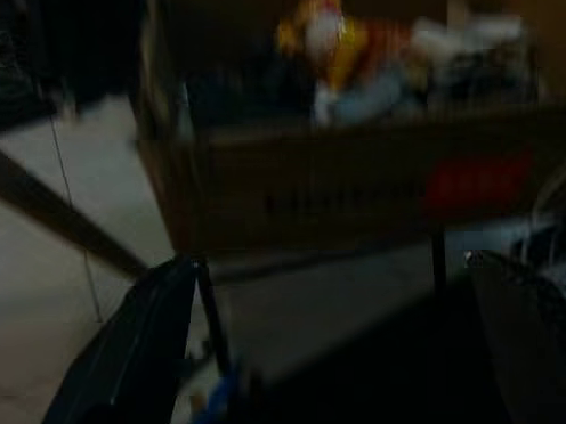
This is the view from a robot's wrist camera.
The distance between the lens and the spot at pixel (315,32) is 548 millimeters.
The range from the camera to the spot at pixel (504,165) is 457 millimeters.
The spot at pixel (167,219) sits 467 millimeters from the camera.
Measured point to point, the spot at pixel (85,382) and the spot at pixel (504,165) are 464 millimeters apart.
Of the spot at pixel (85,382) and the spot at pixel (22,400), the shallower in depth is the spot at pixel (85,382).
